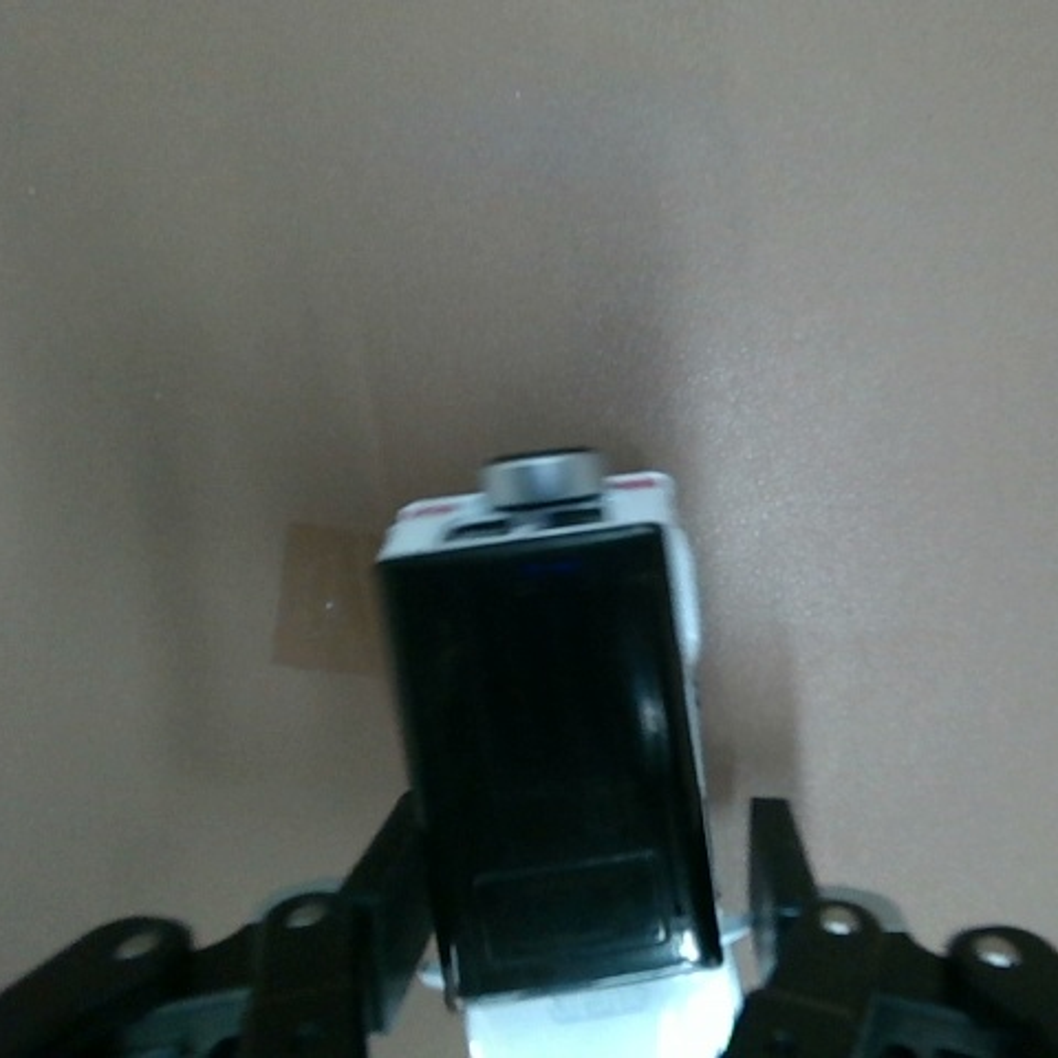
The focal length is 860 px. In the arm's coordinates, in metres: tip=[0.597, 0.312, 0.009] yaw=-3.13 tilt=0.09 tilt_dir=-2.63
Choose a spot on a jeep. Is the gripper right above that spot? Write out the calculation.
Jeep: pixel (554, 739)
Where the gripper would land: (601, 842)
Offset right in the image ~ -0.008 m
Offset up in the image ~ 0.031 m
Image right, in the arm's axes = (cos(yaw), sin(yaw)) = (cos(-3.13), sin(-3.13)) = (-1.000, -0.012)
Image up, in the arm's axes = (-sin(yaw), cos(yaw)) = (0.012, -1.000)
Move = offset right * image right + offset up * image up = -0.008 * (-1.000, -0.012) + 0.031 * (0.012, -1.000) = (0.008, -0.031) m
Target = tip + move = (0.597, 0.312) + (0.008, -0.031) = (0.605, 0.281) m
Distance to move = sqrt(0.008**2 + (-0.031)**2) = 0.032 m
Lined up (within 0.02 m)? 0.032 >= 0.02, so no
